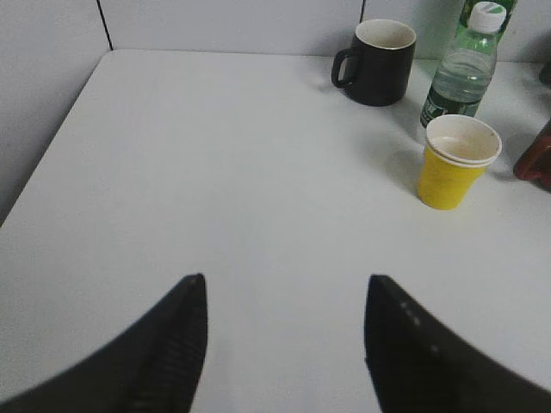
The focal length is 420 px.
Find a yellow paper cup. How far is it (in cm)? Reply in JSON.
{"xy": [456, 163], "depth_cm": 40.8}
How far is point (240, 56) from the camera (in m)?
0.68
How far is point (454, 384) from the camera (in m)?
0.07
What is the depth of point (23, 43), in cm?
51.4
